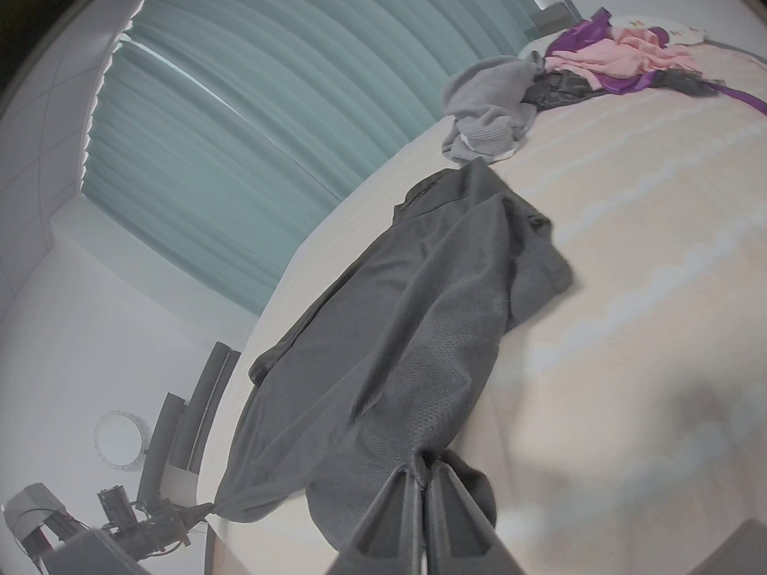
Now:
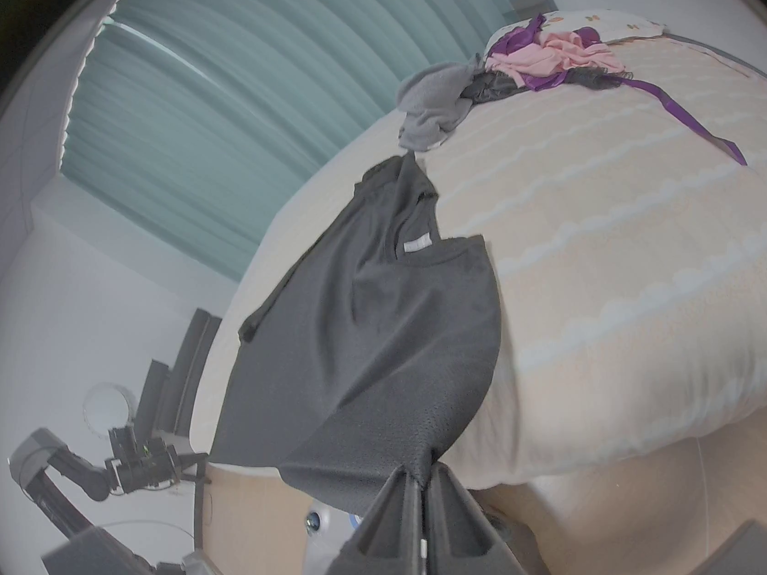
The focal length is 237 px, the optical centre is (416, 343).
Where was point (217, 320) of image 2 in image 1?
[236, 354]
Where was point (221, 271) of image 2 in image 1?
[242, 304]
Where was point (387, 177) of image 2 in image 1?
[446, 196]
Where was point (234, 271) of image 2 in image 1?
[256, 304]
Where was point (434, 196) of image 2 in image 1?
[544, 223]
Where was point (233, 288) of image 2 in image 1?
[253, 322]
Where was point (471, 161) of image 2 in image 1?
[586, 172]
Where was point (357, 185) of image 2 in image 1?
[398, 208]
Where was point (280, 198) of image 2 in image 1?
[302, 232]
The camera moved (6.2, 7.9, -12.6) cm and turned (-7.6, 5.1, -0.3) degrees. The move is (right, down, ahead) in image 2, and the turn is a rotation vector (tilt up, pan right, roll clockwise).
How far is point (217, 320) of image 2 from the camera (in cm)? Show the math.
In image 1: (236, 354)
Lens distortion: too large to triangulate
Depth by eye ≈ 194.5 cm
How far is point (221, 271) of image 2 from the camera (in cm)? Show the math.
In image 1: (242, 304)
Lens distortion: too large to triangulate
Depth by eye ≈ 205.8 cm
